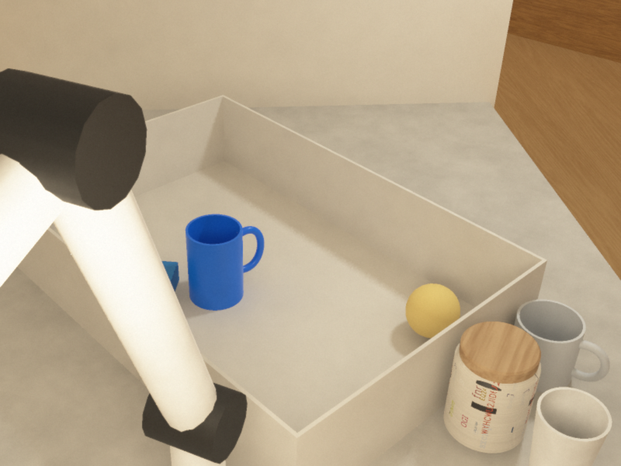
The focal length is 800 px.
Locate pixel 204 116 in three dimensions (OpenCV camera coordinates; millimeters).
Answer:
(-168, -184, 1268)

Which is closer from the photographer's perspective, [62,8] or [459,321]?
[459,321]

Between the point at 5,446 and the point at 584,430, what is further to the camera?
the point at 5,446

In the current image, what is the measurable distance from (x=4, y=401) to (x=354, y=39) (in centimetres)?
90.8

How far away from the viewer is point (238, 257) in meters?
0.993

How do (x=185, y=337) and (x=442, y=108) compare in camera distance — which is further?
(x=442, y=108)

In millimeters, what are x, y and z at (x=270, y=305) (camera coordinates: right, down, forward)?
(-51, 93, 1028)

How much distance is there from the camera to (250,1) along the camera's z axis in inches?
55.55

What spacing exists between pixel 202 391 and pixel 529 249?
709 mm

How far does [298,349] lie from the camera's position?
96.1 centimetres

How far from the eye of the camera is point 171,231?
1.162m

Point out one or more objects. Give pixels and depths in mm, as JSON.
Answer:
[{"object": "jar", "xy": [492, 387], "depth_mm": 787}, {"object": "ball", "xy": [431, 309], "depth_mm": 946}, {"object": "mug", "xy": [559, 353], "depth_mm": 886}]

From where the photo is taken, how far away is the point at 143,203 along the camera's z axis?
122.1 centimetres

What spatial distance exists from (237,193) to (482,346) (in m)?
0.561

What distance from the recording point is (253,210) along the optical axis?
1.217m

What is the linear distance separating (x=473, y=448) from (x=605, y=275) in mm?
402

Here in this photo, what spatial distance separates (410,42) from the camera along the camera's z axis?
1.492 metres

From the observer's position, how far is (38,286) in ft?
3.440
